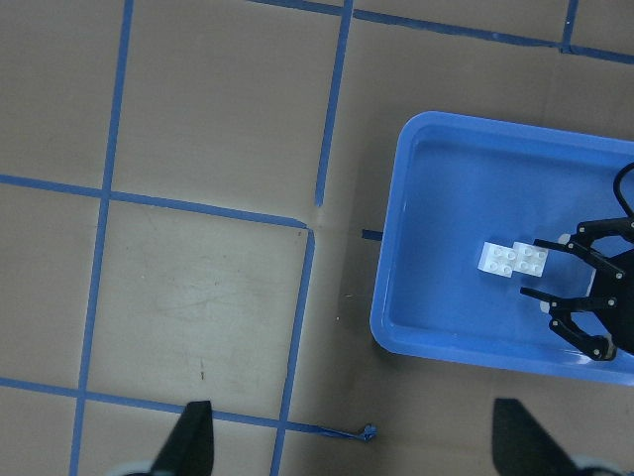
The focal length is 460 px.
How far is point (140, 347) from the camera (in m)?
0.538
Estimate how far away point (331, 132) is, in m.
0.517
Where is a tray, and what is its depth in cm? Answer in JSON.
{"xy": [476, 180], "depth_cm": 52.0}
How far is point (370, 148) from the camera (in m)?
0.519
